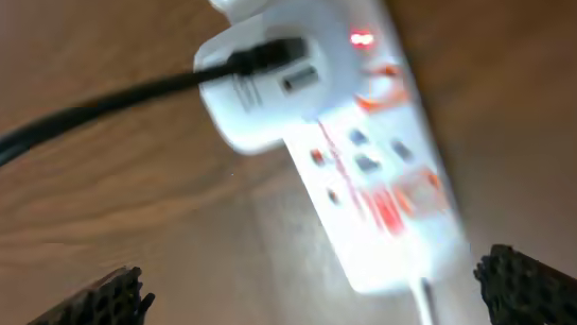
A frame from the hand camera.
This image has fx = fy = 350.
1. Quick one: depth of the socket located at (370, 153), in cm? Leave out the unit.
16.9
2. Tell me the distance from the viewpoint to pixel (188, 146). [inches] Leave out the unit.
8.9
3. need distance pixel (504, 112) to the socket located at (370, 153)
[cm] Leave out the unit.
7.2
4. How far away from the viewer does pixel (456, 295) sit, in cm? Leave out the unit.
20.8
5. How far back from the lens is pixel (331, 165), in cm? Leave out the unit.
17.6
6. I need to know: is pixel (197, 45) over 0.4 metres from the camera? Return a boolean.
false
